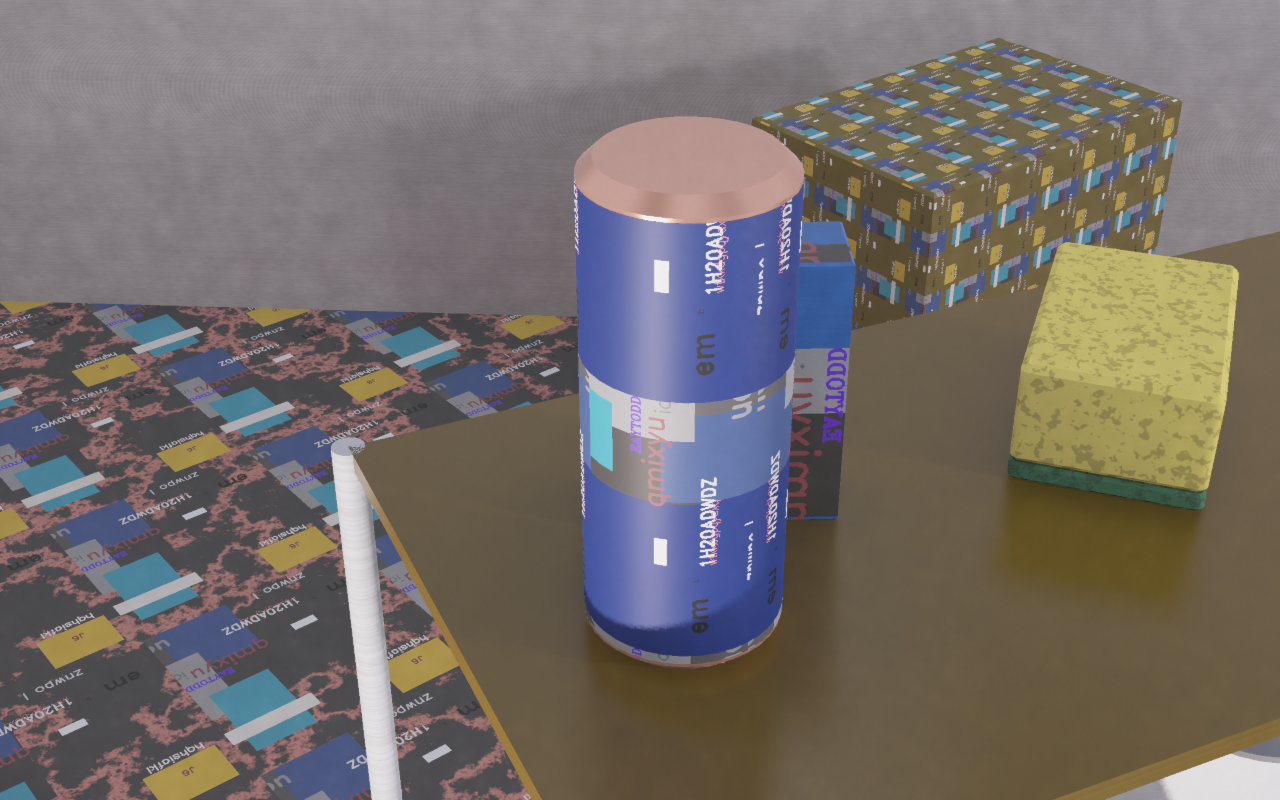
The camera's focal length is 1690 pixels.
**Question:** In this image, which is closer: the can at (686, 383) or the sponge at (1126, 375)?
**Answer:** The can, by the look of it.

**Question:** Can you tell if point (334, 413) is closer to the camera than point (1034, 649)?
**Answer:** No.

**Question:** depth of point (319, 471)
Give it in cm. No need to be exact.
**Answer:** Depth: 293 cm.

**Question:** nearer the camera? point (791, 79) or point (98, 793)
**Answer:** That's point (98, 793).

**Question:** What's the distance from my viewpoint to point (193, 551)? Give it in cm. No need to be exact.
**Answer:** Around 274 cm.

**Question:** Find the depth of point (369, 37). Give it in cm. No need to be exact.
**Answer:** It's about 313 cm away.

